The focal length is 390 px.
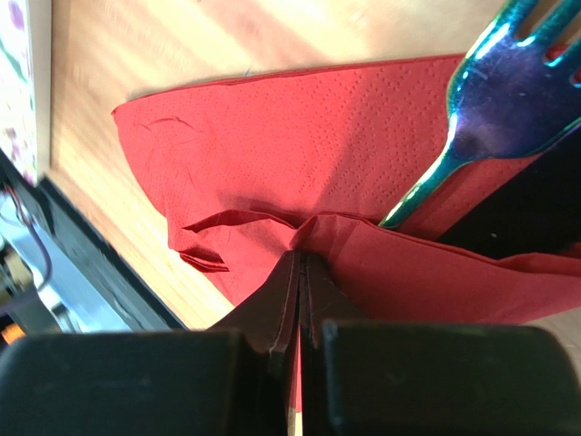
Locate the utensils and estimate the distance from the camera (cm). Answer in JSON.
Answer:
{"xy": [498, 82], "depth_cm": 7.4}

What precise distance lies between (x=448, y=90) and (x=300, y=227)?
0.07 m

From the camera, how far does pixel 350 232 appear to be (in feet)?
0.40

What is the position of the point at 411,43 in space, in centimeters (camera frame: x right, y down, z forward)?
(2.7, -3.8, 8.5)

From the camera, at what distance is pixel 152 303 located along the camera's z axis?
362 mm

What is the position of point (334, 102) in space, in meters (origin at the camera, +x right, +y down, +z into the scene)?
(0.012, -0.031, 0.103)

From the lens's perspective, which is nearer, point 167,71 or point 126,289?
point 167,71

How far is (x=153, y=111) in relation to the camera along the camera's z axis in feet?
0.54

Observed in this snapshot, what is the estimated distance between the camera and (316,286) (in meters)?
0.11

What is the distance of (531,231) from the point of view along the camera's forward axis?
0.09 m

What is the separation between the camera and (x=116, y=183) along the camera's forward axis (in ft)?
0.83

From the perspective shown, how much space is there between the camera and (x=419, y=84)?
8.7 cm

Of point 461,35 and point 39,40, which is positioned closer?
point 461,35

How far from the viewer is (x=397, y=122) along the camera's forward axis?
0.311ft

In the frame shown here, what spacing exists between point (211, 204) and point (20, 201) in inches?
15.70

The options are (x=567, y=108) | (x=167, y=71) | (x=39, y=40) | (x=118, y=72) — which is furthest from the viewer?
(x=39, y=40)

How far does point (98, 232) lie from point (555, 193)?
1.249 feet

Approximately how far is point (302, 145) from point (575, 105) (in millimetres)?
70
